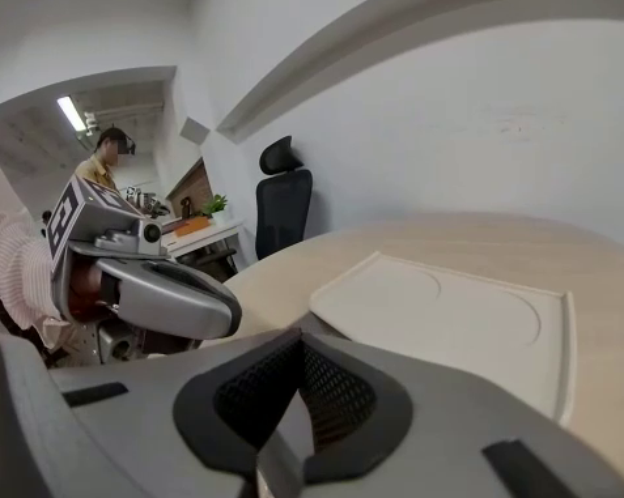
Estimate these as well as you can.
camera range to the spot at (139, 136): 293 centimeters
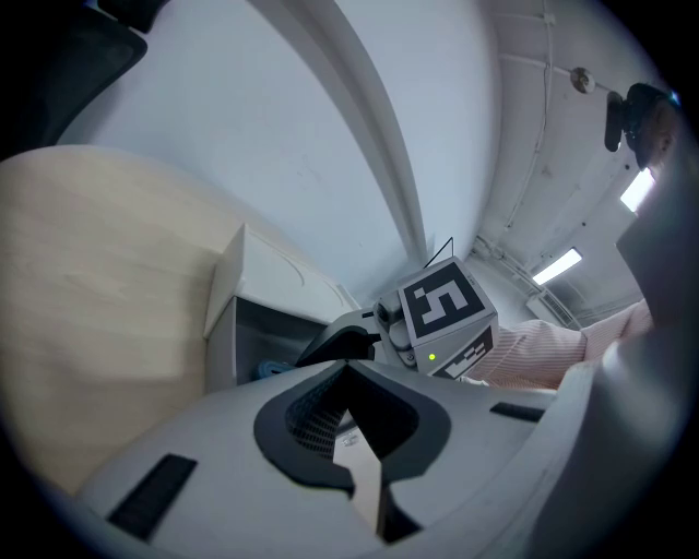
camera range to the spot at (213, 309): 14 centimeters
